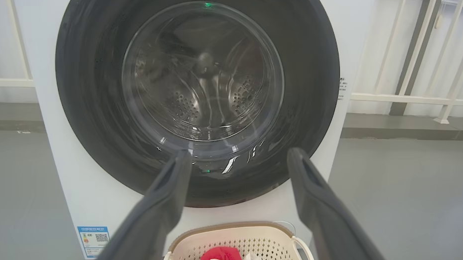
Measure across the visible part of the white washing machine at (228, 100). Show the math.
True size ≈ 59.2 cm
Endpoints: (39, 100), (348, 100)
Size in the image = 348 - 39 = 309 px
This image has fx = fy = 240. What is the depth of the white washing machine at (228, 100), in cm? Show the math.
Depth = focal length · true size / size in the image = 240 · 59.2 / 309 = 46.0 cm
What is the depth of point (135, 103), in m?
0.478
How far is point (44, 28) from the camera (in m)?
0.380
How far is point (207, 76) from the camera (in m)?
0.488
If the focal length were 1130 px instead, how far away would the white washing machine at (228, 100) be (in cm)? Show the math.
Depth = focal length · true size / size in the image = 1130 · 59.2 / 309 = 216.5 cm
